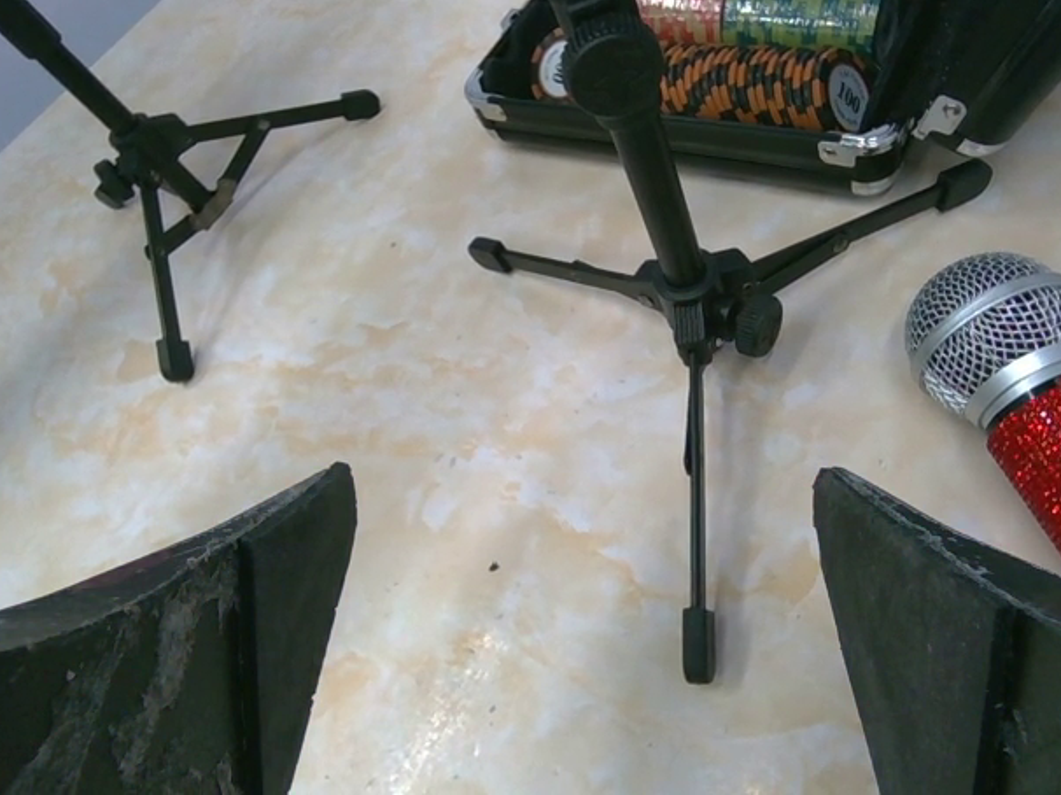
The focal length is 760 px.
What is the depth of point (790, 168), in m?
0.308
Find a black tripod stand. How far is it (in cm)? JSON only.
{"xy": [709, 288], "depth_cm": 25.3}
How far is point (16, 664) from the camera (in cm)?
6.2
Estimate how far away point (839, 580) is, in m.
0.134
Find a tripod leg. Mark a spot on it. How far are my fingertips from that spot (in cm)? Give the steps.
Where the fingertips would meet: at (584, 484), depth ~ 14.9 cm
Tripod leg: at (699, 624), depth ~ 22.6 cm
Ahead = object depth - fingertip depth = 22.6 - 14.9 = 7.7 cm
Right of the fingertips ~ 3.2 cm
Down from the fingertips ~ 5.3 cm
Straight-line distance = sqrt(ahead**2 + right**2 + down**2) = sqrt(7.7**2 + 3.2**2 + 5.3**2) = 9.9 cm
